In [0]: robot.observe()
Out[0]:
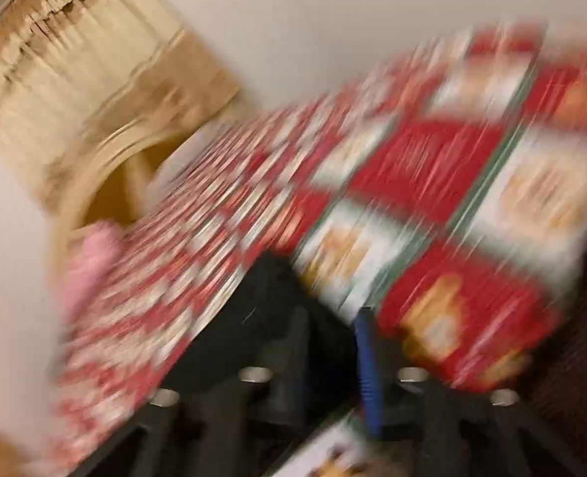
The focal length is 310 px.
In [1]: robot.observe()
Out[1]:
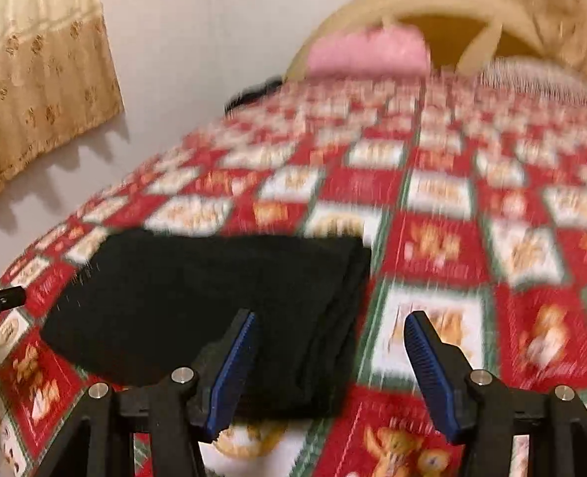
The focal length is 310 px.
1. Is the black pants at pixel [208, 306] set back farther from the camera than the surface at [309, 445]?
yes
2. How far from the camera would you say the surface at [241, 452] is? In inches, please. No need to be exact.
approximately 5 inches
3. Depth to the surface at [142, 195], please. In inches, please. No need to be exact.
approximately 19 inches
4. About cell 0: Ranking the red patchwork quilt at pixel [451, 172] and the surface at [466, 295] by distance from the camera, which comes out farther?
the red patchwork quilt at pixel [451, 172]
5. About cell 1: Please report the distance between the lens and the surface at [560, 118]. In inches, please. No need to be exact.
approximately 22 inches
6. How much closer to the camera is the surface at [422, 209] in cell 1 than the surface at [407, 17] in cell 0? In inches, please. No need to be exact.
29 inches
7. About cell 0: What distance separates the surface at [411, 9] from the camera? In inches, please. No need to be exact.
approximately 39 inches
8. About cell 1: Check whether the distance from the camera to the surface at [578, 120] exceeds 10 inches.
yes
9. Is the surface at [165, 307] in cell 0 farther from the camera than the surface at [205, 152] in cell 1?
no
